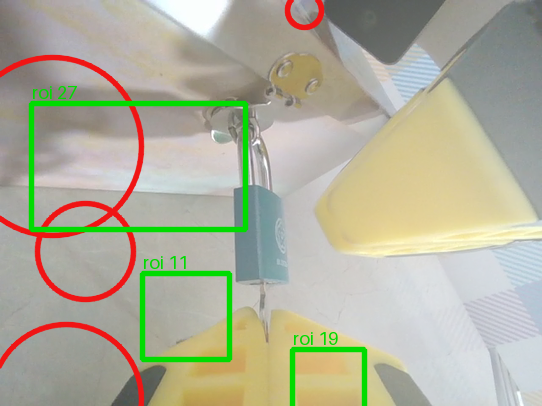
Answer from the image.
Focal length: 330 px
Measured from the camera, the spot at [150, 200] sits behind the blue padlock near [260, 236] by 45 mm.
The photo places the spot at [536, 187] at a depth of 63 mm.
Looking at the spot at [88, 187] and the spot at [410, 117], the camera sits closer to the spot at [410, 117].
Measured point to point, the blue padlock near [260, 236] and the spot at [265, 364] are 32 mm apart.
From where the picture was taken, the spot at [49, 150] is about 86 mm away.
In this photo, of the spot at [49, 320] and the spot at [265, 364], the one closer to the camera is the spot at [265, 364].
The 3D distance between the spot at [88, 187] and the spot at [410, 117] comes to 100 mm.
